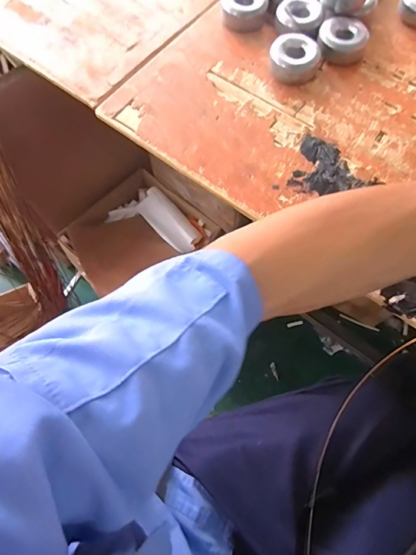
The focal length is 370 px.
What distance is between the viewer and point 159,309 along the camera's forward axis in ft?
0.660

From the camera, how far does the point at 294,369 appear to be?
1.154 m

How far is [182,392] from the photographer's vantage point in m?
0.190

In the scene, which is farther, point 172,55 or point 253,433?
point 172,55

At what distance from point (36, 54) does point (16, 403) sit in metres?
0.660

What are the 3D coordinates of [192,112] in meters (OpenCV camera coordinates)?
(-0.022, -0.244, 0.543)

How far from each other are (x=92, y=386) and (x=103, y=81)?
546mm

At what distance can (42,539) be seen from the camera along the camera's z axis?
0.447 ft

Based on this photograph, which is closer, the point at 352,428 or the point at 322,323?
the point at 352,428

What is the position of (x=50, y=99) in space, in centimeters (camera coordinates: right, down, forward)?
(-31.9, -36.2, 74.6)

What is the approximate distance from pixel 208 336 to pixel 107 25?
627 mm

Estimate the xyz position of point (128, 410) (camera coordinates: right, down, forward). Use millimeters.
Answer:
(-35, 60, 165)

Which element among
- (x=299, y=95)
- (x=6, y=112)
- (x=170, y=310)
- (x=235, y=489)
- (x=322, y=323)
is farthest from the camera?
(x=322, y=323)

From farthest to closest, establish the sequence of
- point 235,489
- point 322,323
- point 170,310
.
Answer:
point 322,323 → point 235,489 → point 170,310

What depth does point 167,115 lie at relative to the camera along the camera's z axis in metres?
0.544

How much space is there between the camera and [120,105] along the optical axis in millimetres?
554

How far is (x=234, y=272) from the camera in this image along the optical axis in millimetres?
232

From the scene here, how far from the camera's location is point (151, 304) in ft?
0.668

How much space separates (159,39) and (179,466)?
649mm

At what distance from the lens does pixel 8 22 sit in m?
0.624

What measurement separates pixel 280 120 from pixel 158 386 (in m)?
0.474

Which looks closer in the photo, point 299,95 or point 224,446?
point 224,446

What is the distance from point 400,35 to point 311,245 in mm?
563
